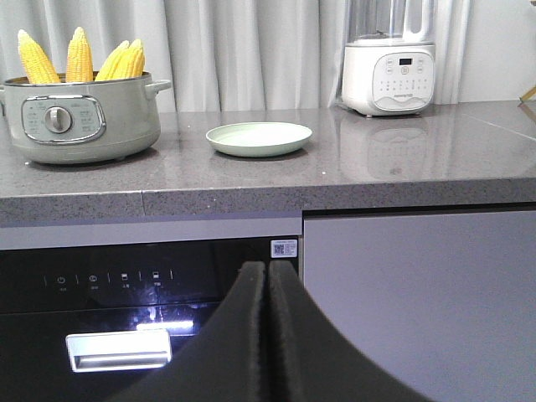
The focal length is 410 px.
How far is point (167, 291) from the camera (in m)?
0.646
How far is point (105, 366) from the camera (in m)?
0.689
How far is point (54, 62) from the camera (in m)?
1.101
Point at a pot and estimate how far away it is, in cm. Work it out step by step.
Position in the image: (101, 121)
Opposite edges: (85, 83), (88, 161)
Apparent span = √((88 - 85)² + (161 - 83)²) = 78 px
Actual span ≈ 12.3 cm
Distance from the camera = focal length × actual span / apparent span = 410 × 12.3 / 78 = 64.7 cm
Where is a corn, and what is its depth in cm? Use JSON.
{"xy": [38, 66], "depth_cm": 72.6}
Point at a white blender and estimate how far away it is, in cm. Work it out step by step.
Position in the image: (389, 66)
Opposite edges: (344, 58), (433, 58)
Apparent span = 433 - 344 = 89 px
Actual span ≈ 20.7 cm
Distance from the camera = focal length × actual span / apparent span = 410 × 20.7 / 89 = 95.4 cm
